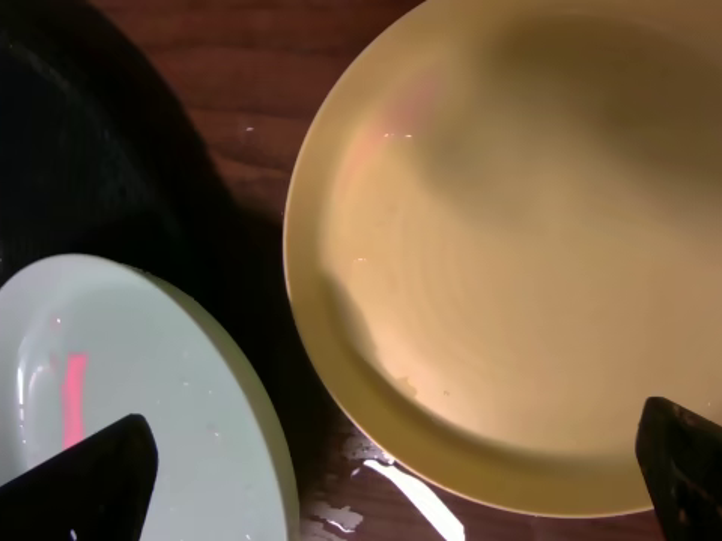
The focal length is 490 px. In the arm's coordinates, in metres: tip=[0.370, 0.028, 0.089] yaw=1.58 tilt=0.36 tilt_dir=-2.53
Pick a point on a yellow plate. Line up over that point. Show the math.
Yellow plate: at (578, 209)
Spot straight below the gripper: (436, 326)
Gap right in the picture ≈ 0.048 m
Gap up in the picture ≈ 0.047 m
Picture right, in the arm's axes = (cos(yaw), sin(yaw)) = (cos(1.58), sin(1.58)) = (-0.009, 1.000)
Picture up, in the arm's axes = (-sin(yaw), cos(yaw)) = (-1.000, -0.009)
Move = gap right × picture right + gap up × picture up = 0.048 × (-0.009, 1.000) + 0.047 × (-1.000, -0.009) = (-0.047, 0.048) m
Goal = tip + move = (0.370, 0.028) + (-0.047, 0.048) = (0.323, 0.076) m
Distance to move = √((-0.047)² + 0.048²) = 0.067 m
Lined up already (within 0.02 m)? 0.067 ≥ 0.02, so no
